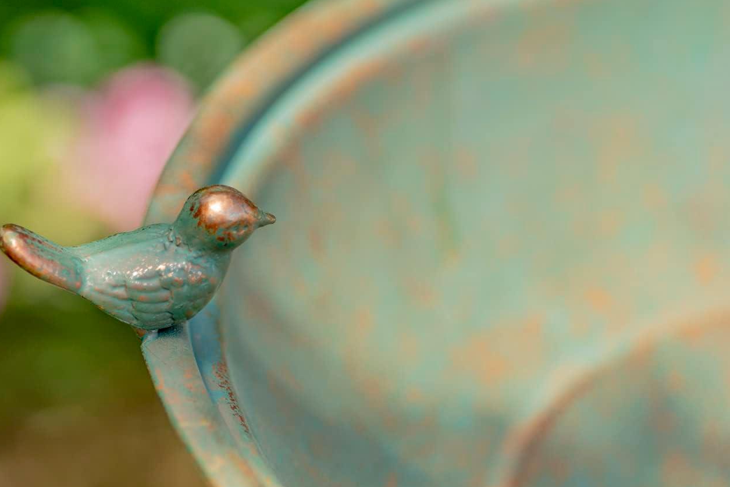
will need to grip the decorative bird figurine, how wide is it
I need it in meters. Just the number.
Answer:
0.030
